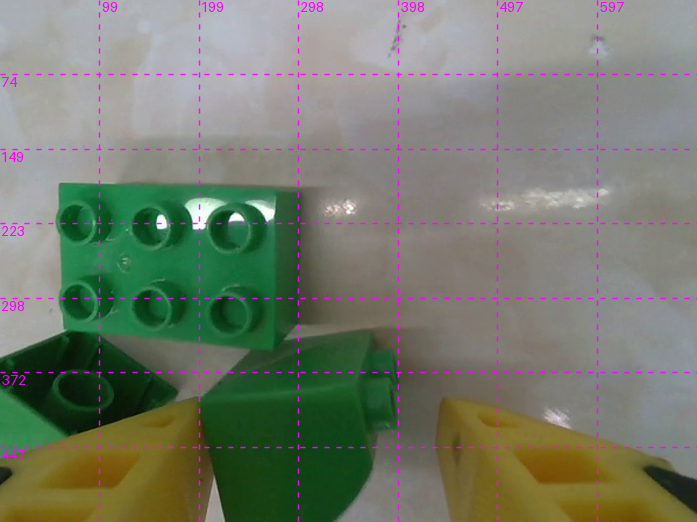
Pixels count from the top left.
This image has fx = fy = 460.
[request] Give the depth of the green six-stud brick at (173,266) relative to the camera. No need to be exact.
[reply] 9 centimetres.
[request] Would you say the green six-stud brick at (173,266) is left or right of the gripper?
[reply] Left.
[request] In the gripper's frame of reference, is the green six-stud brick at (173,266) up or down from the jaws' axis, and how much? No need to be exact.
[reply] Up by 3 centimetres.
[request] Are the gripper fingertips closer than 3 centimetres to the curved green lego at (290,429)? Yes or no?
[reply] Yes.
